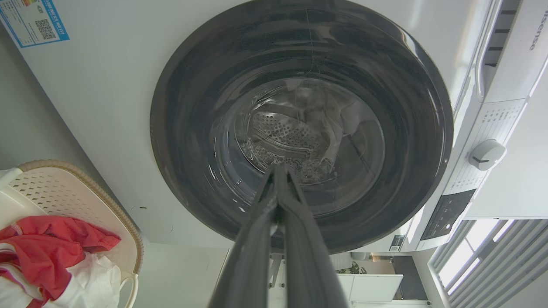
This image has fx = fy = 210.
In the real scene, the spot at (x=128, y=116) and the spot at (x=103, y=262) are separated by 278 millimetres, point to point.
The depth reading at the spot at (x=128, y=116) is 410 millimetres.
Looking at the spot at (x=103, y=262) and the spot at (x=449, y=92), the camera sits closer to the spot at (x=449, y=92).
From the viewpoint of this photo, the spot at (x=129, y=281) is 400 millimetres away.
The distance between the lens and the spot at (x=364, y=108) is 353 millimetres.
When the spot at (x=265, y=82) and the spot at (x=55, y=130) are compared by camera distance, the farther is the spot at (x=55, y=130).
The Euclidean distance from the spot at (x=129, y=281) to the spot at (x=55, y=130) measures 336 millimetres.
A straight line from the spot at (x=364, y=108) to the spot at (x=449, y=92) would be 116 millimetres long.
